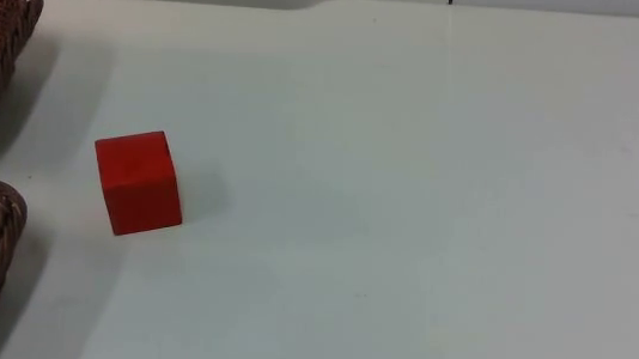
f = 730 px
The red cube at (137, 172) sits 49.0 centimetres from the camera.
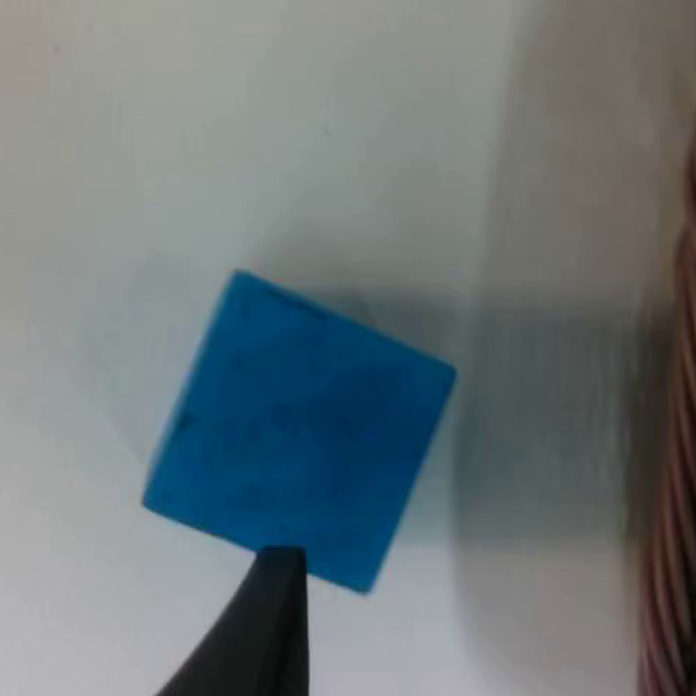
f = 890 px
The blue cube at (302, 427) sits 17.3 centimetres from the camera.
